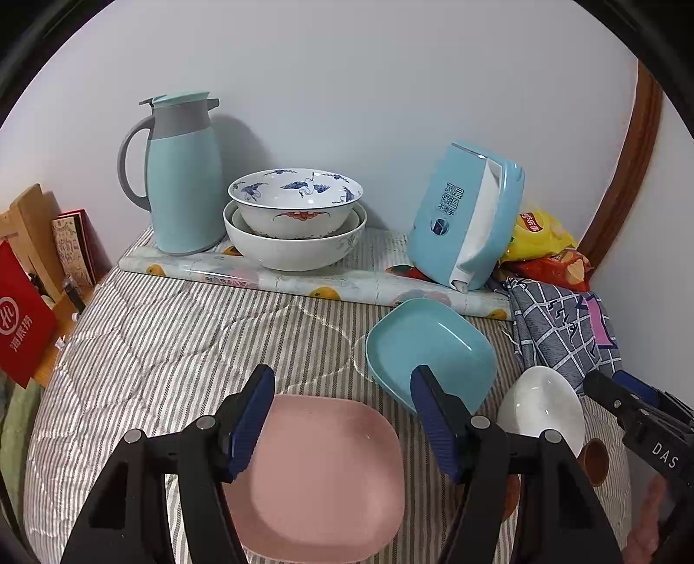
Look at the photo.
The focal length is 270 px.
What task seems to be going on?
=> The gripper seems to be arranging or picking up dishes on a table.
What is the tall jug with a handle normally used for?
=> Holding and pouring drinks
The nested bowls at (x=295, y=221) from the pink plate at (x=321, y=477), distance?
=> About 251 millimetres, straight-line.
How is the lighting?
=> Bright and fairly even
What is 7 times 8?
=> 56
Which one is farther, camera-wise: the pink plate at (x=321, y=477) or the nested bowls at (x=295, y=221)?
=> Farther: the nested bowls
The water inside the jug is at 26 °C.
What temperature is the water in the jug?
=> The water in the jug is at 26 °C.
